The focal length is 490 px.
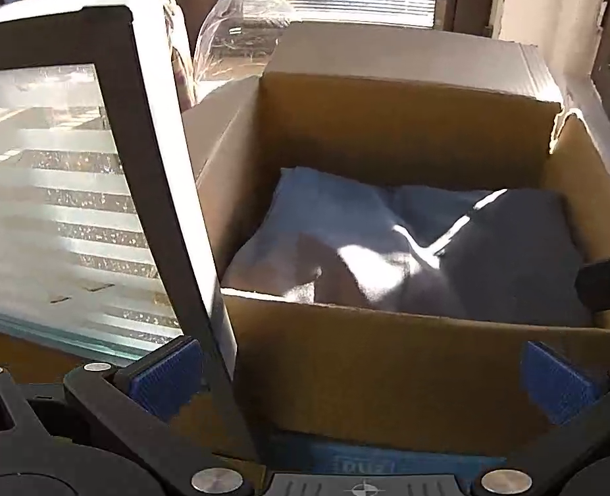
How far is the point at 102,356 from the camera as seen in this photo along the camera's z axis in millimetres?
249

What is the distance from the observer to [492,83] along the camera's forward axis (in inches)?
15.69

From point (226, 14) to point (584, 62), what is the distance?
0.747m

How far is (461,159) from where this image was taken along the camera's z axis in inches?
17.28

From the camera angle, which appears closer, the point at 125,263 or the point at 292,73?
the point at 125,263

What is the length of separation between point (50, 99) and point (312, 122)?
0.329 m

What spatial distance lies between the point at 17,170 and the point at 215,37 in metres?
0.404

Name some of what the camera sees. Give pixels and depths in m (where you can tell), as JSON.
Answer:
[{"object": "glass partition", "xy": [40, 183]}, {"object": "cardboard box", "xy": [423, 374], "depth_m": 0.247}]

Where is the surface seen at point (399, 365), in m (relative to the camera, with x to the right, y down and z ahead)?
(0.047, 0.061, 0.247)

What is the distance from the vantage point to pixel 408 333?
0.772 feet

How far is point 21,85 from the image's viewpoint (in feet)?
0.440

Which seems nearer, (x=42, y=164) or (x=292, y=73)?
(x=42, y=164)

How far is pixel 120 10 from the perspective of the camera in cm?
10.7

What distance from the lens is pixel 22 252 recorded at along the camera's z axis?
208 mm

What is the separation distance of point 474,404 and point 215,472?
0.219 meters

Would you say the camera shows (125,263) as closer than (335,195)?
Yes

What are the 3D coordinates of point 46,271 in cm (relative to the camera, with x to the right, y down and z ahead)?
(-12.4, 1.3, 21.4)

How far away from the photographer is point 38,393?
8.7 cm
